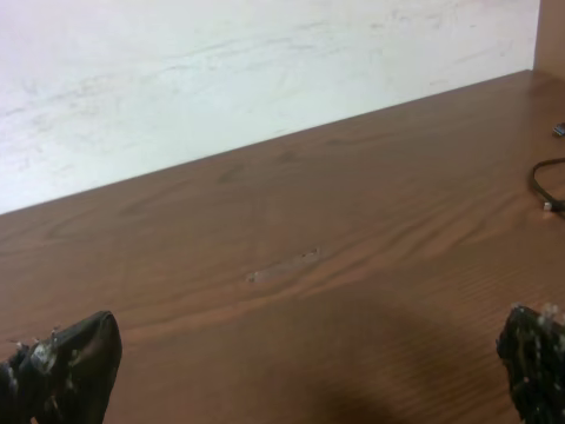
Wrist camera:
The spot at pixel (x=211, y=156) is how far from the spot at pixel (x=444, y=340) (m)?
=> roughly 0.458m
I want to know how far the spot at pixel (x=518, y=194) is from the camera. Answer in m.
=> roughly 0.377m
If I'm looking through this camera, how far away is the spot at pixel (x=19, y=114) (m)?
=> roughly 0.541m
